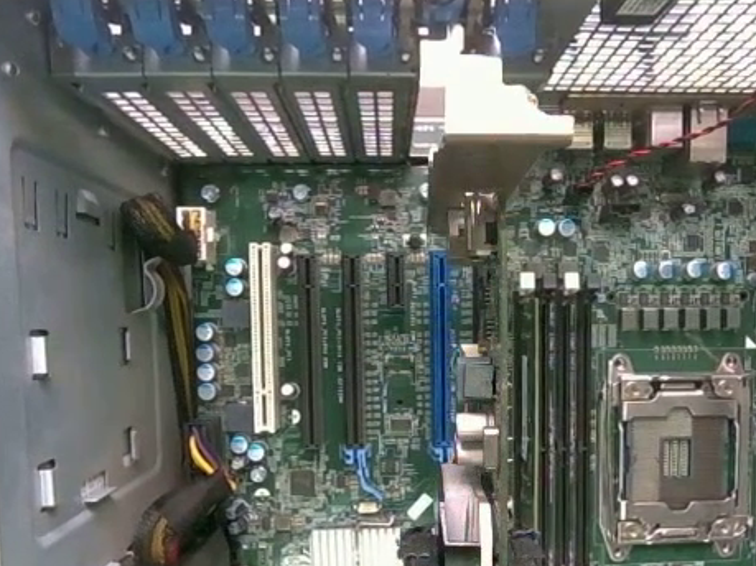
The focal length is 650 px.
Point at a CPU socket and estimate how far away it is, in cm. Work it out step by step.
Location: (672, 430)
Edge pixels: (675, 374), (675, 542)
Apparent size = 542 − 374 = 168 px
Real size ≈ 8.3 cm
Depth = focal length × real size ÷ apparent size = 650 × 8.3 ÷ 168 = 32.1 cm
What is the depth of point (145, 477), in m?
0.261
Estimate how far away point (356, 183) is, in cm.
30.2
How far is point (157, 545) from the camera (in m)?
0.237
